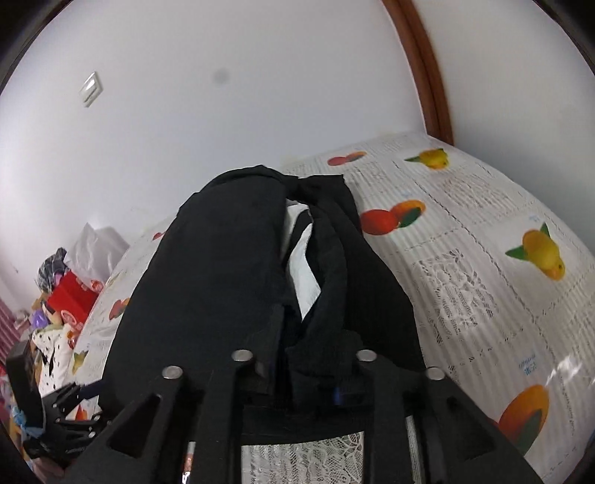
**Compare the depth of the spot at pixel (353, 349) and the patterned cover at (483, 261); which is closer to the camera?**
spot at pixel (353, 349)

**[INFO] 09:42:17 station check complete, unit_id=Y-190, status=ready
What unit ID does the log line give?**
It's Y-190.

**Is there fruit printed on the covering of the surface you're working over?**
Yes, there is.

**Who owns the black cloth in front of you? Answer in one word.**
Unknown

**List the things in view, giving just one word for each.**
Cloth, tablecloth, wall, bag, gripper

